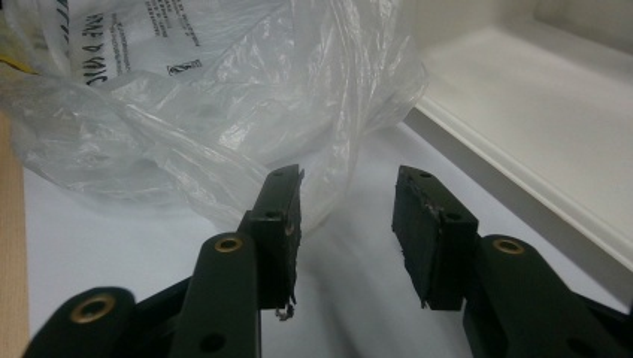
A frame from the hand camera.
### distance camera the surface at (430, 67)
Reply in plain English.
The z-distance from the camera to the surface at (430, 67) is 21.5 cm.

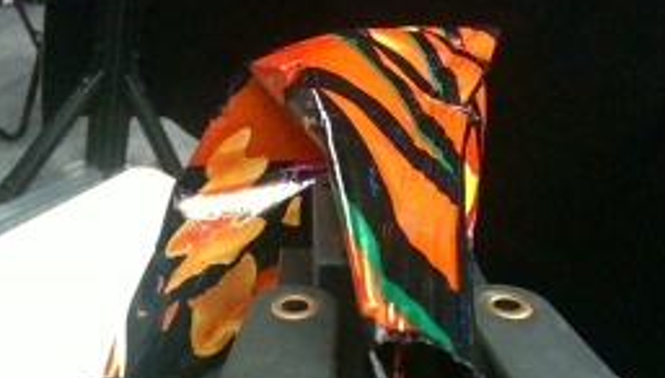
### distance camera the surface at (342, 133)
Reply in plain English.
The z-distance from the camera to the surface at (342, 133) is 8.5 cm.

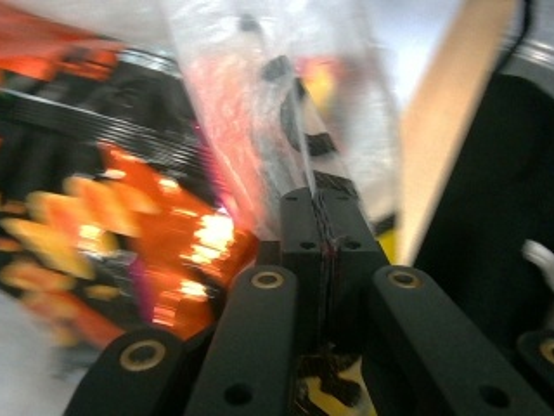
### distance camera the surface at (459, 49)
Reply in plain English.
The z-distance from the camera to the surface at (459, 49) is 25.0 cm.

